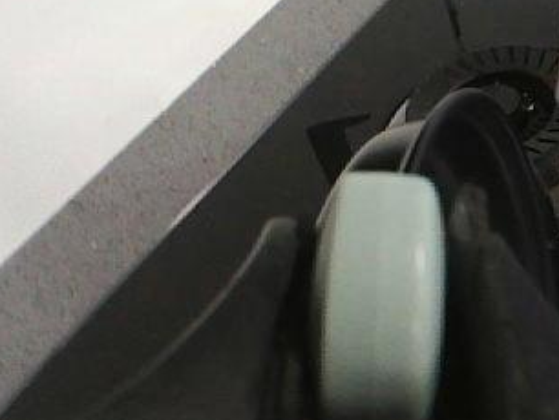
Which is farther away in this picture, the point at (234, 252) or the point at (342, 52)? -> That would be the point at (342, 52).
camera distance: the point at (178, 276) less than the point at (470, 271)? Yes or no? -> No
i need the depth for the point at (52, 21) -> I'd estimate 59.2 cm.
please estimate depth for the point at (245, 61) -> Around 70.4 cm.
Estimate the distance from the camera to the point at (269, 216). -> 56.8 cm.
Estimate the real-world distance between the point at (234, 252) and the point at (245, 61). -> Estimated: 20.4 cm.
